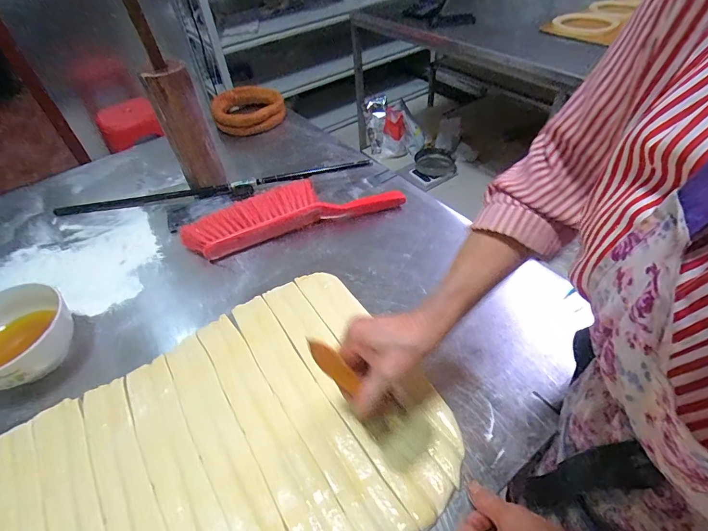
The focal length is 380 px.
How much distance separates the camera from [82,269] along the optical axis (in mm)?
665

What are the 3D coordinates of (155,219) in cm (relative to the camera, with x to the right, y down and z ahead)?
(-40.2, -9.3, 77.2)

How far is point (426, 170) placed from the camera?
187.9cm

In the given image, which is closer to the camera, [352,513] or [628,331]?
[628,331]

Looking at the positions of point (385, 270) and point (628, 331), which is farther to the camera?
point (385, 270)

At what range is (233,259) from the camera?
66.5cm

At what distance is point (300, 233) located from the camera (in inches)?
27.25

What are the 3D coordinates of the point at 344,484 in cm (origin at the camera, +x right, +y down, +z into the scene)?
(-1.0, 22.6, 39.5)

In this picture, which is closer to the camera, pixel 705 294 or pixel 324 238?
pixel 705 294

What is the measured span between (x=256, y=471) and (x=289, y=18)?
2439 millimetres

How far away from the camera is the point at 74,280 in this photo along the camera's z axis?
64.1 centimetres

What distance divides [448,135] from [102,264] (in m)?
1.76

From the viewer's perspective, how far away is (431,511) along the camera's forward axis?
14.78 inches

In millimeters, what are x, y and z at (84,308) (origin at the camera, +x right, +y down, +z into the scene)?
(-431, 68, 612)

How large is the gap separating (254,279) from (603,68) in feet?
1.70

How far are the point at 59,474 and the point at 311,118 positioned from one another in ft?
8.30

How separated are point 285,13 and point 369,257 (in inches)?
85.47

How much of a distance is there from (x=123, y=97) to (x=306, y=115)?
111.8cm

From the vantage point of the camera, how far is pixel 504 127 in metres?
2.02

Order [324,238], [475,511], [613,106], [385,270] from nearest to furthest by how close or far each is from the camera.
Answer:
[613,106] → [475,511] → [385,270] → [324,238]

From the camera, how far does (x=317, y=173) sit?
0.79m

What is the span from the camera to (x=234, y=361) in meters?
0.51

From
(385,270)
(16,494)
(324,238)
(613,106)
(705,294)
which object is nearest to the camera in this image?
(705,294)
